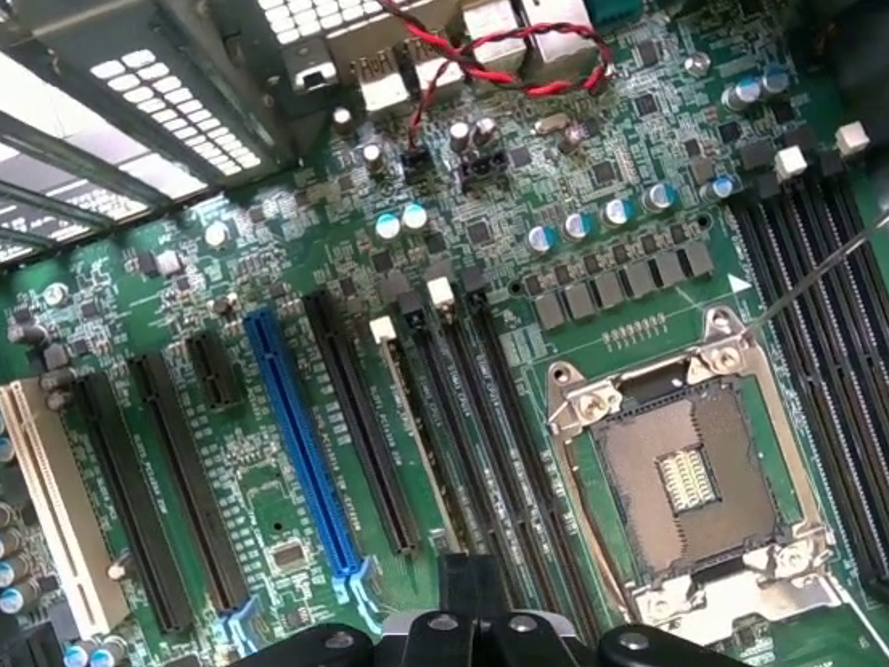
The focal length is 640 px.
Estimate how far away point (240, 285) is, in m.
0.21
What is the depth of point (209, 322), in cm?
21.4
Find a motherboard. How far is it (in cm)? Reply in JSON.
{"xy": [230, 267], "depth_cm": 21.4}
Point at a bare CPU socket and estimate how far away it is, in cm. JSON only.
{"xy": [695, 484], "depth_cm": 21.2}
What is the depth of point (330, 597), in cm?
21.4
